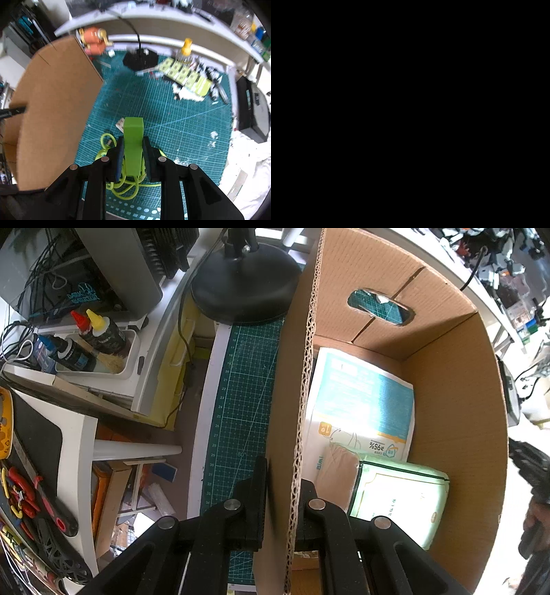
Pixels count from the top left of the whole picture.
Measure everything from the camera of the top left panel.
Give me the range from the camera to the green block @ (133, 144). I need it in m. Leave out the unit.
0.120
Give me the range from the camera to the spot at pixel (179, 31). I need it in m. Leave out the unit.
0.211
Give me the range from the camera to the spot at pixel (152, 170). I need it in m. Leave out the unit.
0.069
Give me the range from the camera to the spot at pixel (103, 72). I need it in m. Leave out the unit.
0.273
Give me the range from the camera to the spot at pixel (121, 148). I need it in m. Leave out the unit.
0.098
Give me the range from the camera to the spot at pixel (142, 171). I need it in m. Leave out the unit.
0.162
